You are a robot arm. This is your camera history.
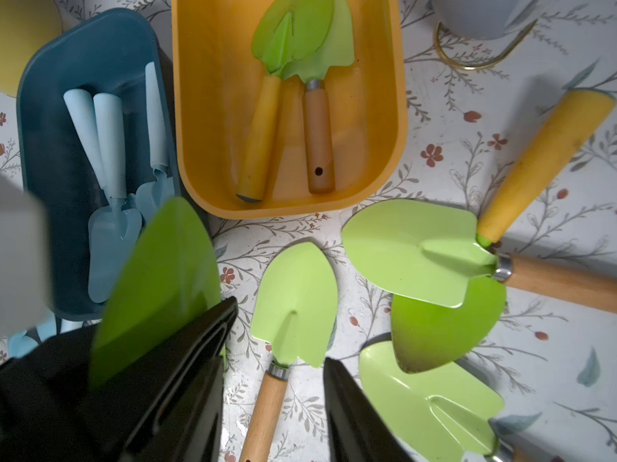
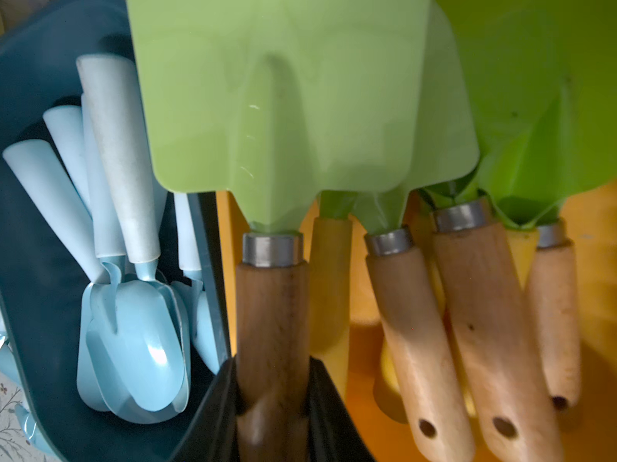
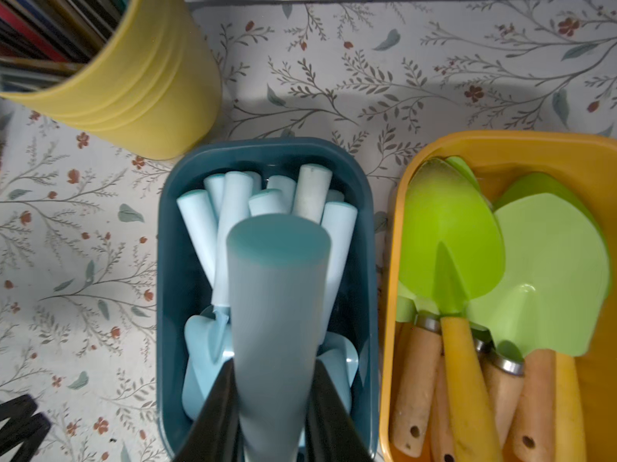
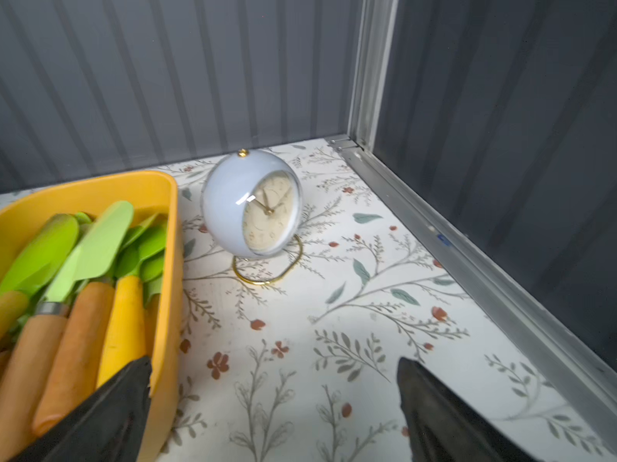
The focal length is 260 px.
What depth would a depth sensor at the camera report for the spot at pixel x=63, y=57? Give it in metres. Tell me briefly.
Depth: 0.308 m.
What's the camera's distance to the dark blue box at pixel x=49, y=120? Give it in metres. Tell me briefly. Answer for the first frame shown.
Somewhere near 0.238 m.
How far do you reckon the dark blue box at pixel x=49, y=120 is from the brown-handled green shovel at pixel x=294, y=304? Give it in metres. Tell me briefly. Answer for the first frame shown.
Around 0.310 m.
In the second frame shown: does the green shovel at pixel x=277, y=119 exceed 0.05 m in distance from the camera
Yes
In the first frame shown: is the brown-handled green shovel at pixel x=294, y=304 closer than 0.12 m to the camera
No
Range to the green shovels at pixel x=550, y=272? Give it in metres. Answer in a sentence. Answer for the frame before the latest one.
The depth is 0.199 m.
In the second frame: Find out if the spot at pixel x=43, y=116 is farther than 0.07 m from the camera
Yes
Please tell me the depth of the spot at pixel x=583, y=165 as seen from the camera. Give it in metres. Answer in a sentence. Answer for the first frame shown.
The camera is 0.218 m from the spot at pixel x=583, y=165.
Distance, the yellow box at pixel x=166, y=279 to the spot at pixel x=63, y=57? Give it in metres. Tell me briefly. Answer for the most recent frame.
Approximately 0.379 m.
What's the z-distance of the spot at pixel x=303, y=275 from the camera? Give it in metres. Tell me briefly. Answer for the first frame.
Somewhere near 0.240 m.
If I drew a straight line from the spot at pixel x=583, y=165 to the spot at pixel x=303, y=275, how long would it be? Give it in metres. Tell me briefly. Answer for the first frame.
Looks like 0.224 m.
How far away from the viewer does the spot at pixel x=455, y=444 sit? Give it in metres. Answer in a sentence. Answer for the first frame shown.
The depth is 0.220 m.
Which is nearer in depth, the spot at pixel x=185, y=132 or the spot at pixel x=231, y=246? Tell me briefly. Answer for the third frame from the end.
The spot at pixel x=185, y=132, I think.
